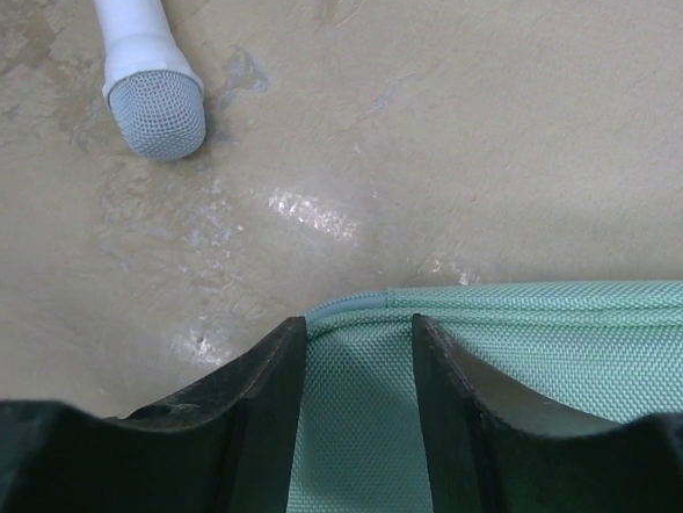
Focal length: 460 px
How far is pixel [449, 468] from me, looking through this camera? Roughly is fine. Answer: 9 centimeters
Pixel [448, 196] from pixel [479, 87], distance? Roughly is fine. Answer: 6 centimeters
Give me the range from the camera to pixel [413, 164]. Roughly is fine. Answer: 24 centimeters
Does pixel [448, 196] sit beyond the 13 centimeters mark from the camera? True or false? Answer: true
